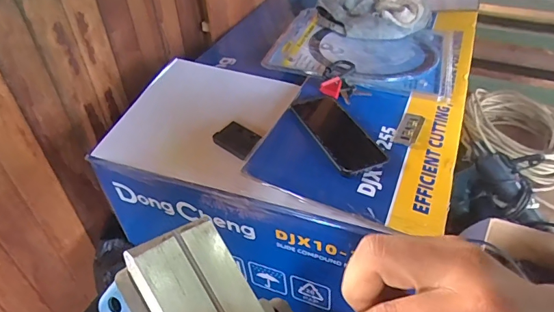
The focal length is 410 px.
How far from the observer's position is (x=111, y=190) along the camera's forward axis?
2.229ft

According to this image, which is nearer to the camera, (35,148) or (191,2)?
(35,148)

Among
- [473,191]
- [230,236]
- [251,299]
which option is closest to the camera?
[251,299]

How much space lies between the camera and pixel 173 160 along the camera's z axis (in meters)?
0.634

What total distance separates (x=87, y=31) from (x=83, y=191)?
0.997 feet

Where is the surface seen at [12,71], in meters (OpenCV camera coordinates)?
(-0.389, -0.124, 0.601)

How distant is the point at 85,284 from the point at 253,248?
0.459 m

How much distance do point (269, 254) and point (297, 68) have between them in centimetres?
33.5

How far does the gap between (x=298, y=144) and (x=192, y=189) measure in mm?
166

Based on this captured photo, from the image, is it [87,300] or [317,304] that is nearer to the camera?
[317,304]

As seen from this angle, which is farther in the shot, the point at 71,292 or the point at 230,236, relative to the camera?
the point at 71,292

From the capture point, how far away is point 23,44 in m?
0.601

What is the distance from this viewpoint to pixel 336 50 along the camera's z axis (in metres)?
0.798

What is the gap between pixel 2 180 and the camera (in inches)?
24.90

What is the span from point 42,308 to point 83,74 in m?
0.456

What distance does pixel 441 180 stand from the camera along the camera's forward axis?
21.32 inches

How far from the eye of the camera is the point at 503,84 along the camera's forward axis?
167.3cm

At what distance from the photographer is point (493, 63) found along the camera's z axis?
1.835m

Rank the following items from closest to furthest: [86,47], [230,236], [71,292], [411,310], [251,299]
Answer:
1. [411,310]
2. [251,299]
3. [230,236]
4. [86,47]
5. [71,292]

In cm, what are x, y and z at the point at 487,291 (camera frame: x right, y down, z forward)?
(9.5, 6.1, 18.5)

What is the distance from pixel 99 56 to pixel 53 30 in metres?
0.104

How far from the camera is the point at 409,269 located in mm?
200

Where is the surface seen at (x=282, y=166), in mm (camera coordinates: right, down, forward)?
(7, 14, 523)
